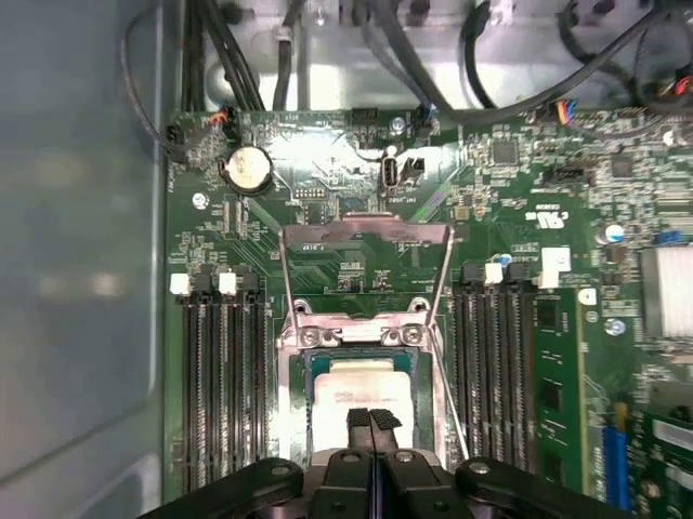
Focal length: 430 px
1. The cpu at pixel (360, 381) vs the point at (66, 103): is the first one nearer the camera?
no
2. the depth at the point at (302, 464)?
It's roughly 191 millimetres from the lens.
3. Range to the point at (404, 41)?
That's 155 millimetres.
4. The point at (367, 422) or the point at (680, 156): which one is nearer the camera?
The point at (367, 422).
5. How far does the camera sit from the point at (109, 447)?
The depth is 154 millimetres.
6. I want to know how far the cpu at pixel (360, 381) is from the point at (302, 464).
Looks like 46 millimetres.
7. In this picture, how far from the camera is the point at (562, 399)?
Close to 174 millimetres.
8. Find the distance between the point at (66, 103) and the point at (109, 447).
Just about 118 millimetres.
